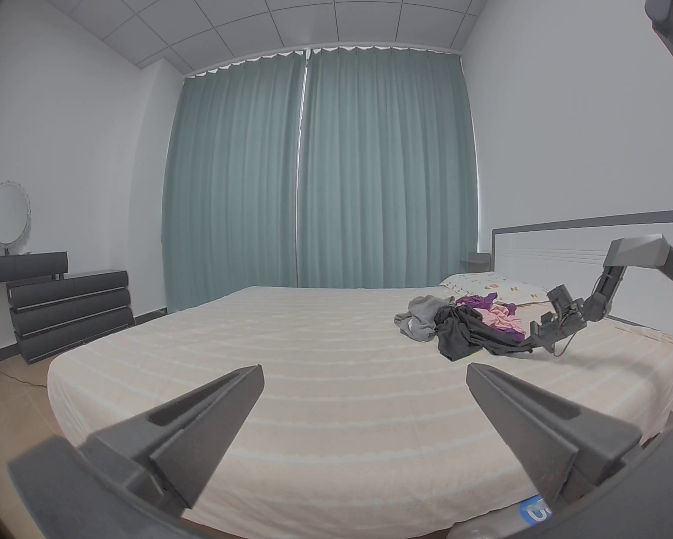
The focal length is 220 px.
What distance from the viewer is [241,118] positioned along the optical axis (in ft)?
6.444

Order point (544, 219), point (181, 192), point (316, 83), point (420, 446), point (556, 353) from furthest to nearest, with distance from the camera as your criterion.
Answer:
point (181, 192), point (316, 83), point (544, 219), point (556, 353), point (420, 446)

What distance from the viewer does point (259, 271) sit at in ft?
6.869

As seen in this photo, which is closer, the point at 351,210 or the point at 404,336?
the point at 404,336

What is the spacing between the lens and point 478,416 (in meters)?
0.317

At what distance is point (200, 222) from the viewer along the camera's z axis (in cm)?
212.4

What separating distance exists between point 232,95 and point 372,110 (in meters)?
1.568

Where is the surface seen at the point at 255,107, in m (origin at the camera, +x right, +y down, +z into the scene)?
(-0.892, -1.654, 1.935)

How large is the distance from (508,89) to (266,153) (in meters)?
2.158

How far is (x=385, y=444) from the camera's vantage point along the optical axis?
0.300 metres

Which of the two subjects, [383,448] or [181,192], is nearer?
[383,448]

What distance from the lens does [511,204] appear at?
4.175ft

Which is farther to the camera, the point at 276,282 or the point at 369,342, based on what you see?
the point at 276,282

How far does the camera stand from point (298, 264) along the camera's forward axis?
2.038 meters

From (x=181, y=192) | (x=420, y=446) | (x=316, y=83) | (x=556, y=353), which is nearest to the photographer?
(x=420, y=446)

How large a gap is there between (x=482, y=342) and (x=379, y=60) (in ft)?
8.762

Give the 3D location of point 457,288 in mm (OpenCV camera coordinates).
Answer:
(801, 131, 1350)

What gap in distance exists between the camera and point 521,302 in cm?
91.3

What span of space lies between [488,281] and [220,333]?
1.402 metres

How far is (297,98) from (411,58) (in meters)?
1.290

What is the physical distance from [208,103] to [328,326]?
9.169 ft

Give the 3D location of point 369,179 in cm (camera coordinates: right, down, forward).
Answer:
(28.1, -81.0, 188.6)

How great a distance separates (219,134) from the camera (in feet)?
6.592
